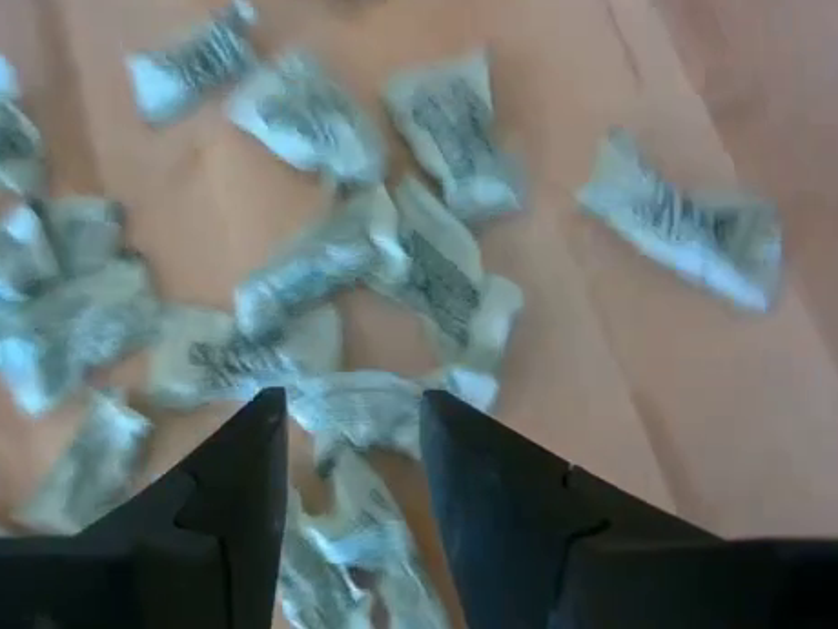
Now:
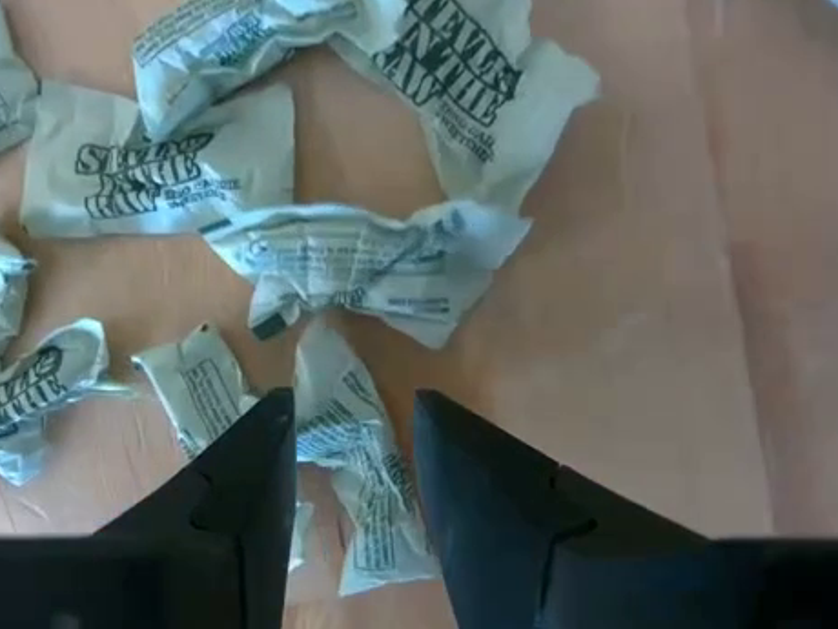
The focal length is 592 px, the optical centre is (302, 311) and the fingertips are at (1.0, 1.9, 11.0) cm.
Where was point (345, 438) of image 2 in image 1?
[378, 543]
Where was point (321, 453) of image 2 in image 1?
[361, 556]
